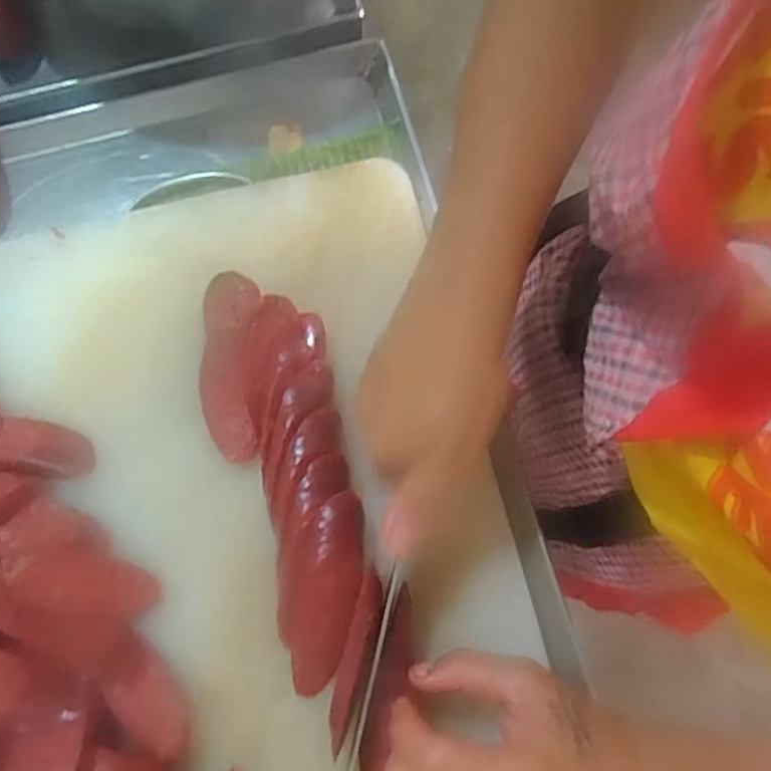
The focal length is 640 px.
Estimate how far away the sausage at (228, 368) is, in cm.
38.2
